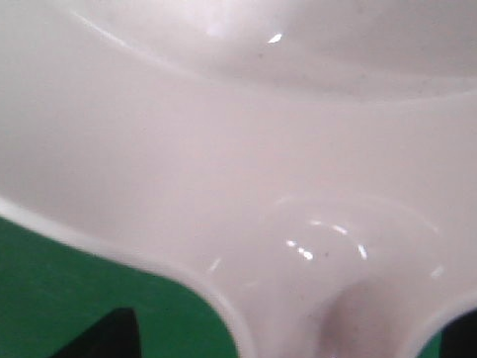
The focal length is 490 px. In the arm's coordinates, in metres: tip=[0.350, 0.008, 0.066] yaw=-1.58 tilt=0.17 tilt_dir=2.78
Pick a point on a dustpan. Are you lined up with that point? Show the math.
Dustpan: pixel (305, 148)
Spot straight below the gripper: (292, 338)
Gap right in the image ≈ 0.001 m
Gap up in the image ≈ 0.039 m
Image right, in the arm's axes = (cos(yaw), sin(yaw)) = (cos(-1.58), sin(-1.58)) = (-0.009, -1.000)
Image up, in the arm's axes = (-sin(yaw), cos(yaw)) = (1.000, -0.009)
Move = gap right × image right + gap up × image up = 0.001 × (-0.009, -1.000) + 0.039 × (1.000, -0.009) = (0.039, -0.001) m
Goal = tip + move = (0.350, 0.008) + (0.039, -0.001) = (0.389, 0.007) m
Distance to move = √(0.039² + (-0.001)²) = 0.039 m
Lined up (within 0.02 m)? 0.039 ≥ 0.02, so no
